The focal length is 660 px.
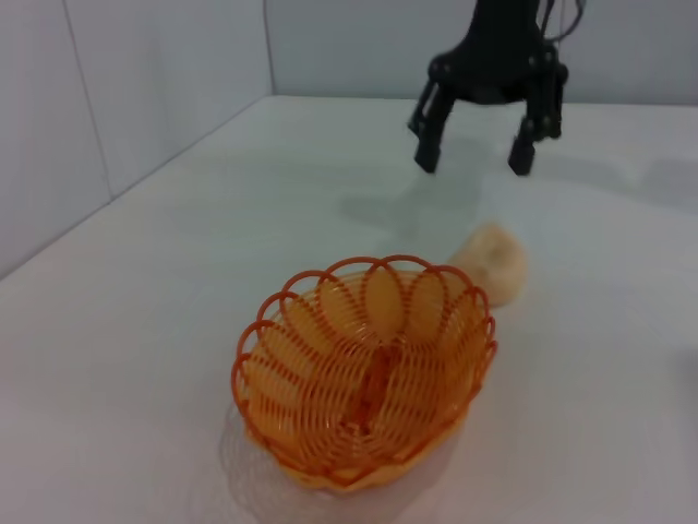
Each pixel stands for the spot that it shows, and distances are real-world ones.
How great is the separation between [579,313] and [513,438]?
13.5cm

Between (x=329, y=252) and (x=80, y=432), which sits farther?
(x=329, y=252)

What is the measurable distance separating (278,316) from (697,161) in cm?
50.9

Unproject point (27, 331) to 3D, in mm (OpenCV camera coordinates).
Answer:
(-214, 45, 458)

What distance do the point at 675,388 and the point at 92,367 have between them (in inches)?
13.79

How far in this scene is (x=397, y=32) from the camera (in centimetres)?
88.5

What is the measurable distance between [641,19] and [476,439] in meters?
0.677

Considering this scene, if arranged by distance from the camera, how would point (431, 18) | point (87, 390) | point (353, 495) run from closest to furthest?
point (353, 495) < point (87, 390) < point (431, 18)

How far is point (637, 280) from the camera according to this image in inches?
19.29

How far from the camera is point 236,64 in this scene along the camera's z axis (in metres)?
0.856

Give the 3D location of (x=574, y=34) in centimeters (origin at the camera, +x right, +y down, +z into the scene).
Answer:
(29.4, -29.2, 84.9)

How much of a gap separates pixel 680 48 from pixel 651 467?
2.186ft

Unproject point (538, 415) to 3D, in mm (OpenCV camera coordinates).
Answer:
(108, 83, 369)

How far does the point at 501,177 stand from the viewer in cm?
66.6

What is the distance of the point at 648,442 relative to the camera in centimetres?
35.0

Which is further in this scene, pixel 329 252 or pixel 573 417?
pixel 329 252

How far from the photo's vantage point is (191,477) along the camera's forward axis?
338 millimetres

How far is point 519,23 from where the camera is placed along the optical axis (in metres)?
0.453

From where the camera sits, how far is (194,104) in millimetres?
772

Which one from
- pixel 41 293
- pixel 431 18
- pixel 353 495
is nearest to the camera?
pixel 353 495

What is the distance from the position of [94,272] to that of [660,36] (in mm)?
717

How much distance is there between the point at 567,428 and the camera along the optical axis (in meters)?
0.360

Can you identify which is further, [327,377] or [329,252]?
[329,252]
